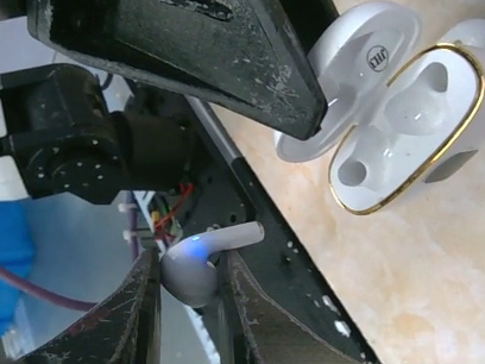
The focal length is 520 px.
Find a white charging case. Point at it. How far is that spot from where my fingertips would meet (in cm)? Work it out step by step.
Where the fingertips would meet: pixel (194, 259), depth ≈ 14.9 cm
White charging case: pixel (420, 106), depth ≈ 12.9 cm
Forward = object depth - fingertip depth = 12.9 - 14.9 = -2.0 cm
Right of the fingertips ≈ 5.7 cm
Down from the fingertips ≈ -4.1 cm
Distance = √(forward² + right² + down²) = √((-2.0)² + 5.7² + (-4.1)²) = 7.3 cm
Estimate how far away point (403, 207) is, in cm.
28.0
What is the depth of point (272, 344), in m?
0.08
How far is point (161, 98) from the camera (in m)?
0.46
